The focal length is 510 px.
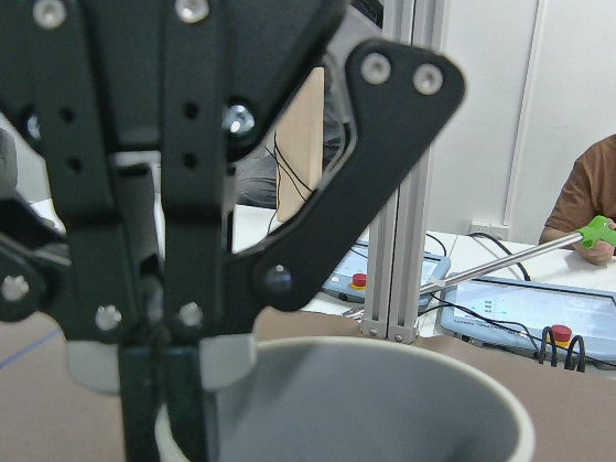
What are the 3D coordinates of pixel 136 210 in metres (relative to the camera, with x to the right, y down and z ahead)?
(-0.037, -0.005, 0.109)

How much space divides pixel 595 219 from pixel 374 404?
110.3 centimetres

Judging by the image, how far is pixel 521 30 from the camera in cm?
218.0

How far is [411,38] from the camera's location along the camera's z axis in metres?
0.521

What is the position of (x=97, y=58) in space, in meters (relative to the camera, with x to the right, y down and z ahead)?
(-0.040, -0.033, 0.096)

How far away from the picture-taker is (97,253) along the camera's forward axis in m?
0.105

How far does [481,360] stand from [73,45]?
603 mm

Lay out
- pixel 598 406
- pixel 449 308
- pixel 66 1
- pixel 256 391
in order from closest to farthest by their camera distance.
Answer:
pixel 66 1 → pixel 256 391 → pixel 598 406 → pixel 449 308

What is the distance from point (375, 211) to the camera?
11.3 cm

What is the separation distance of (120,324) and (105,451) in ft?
1.381

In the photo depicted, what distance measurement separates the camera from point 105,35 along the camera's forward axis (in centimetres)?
9.5

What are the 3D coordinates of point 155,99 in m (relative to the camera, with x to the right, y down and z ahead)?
(-0.030, -0.026, 0.099)

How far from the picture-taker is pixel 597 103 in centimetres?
217.2

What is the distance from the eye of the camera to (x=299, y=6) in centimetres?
9.8

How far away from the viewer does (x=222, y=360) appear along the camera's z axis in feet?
0.377

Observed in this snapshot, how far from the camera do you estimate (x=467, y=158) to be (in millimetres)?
2422

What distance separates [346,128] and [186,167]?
0.037m

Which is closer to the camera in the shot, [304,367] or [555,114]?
[304,367]

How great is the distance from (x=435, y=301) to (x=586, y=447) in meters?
0.456

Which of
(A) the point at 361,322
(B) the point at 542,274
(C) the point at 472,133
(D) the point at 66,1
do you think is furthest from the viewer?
(C) the point at 472,133

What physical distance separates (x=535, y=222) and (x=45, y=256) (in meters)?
2.562

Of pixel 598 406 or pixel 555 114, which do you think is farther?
pixel 555 114

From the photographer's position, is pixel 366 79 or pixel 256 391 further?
pixel 256 391
